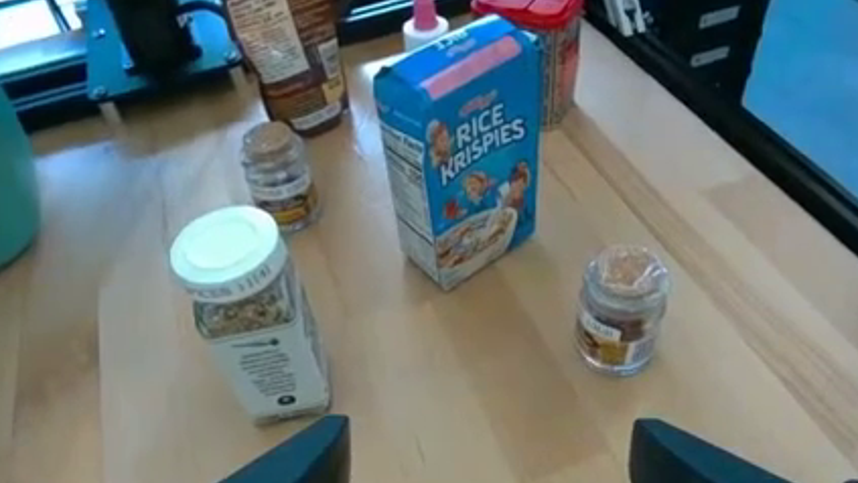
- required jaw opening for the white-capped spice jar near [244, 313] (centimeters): 4.6
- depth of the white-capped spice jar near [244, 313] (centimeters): 27.0
